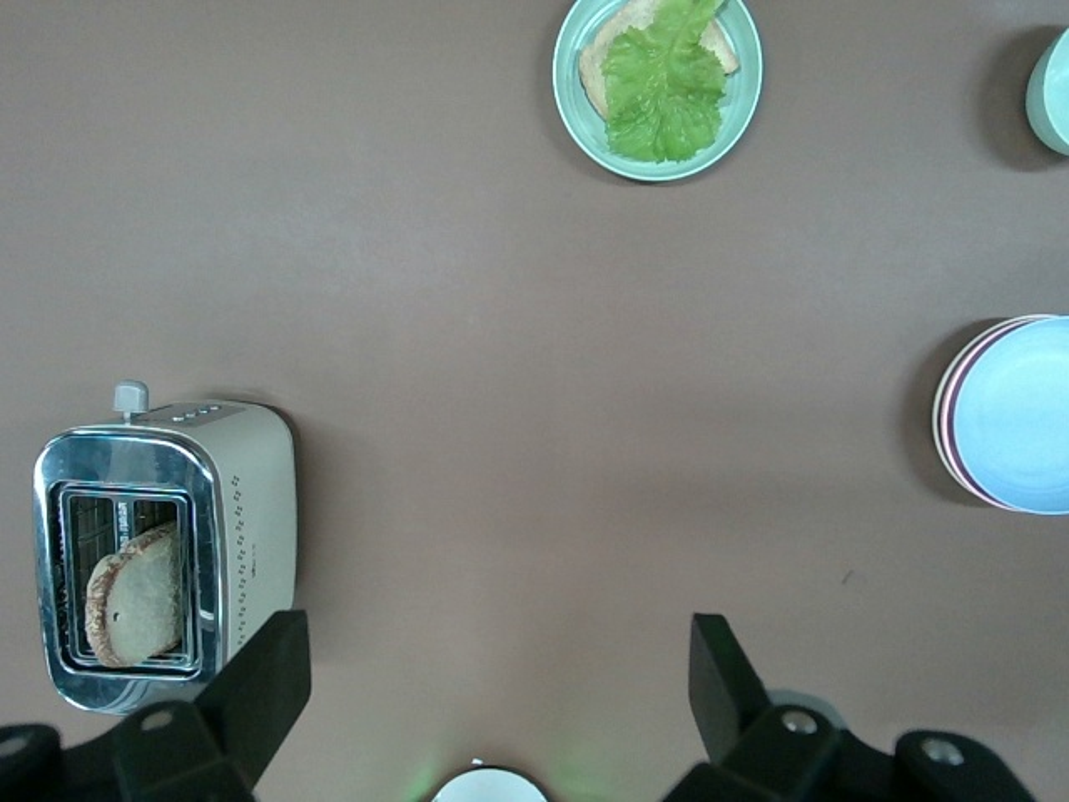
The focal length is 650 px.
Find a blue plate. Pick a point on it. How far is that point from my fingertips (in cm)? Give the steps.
Where the fingertips would meet: at (499, 653), depth ≈ 16.4 cm
Blue plate: at (1011, 408), depth ≈ 65.5 cm
Ahead = object depth − fingertip depth = 65.5 − 16.4 = 49.1 cm
Right of the fingertips ≈ 49.2 cm
Down from the fingertips ≈ -6.2 cm
Distance = √(ahead² + right² + down²) = √(49.1² + 49.2² + (-6.2)²) = 69.8 cm
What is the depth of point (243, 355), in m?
0.674
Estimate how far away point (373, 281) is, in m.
0.661
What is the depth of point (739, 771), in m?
0.088
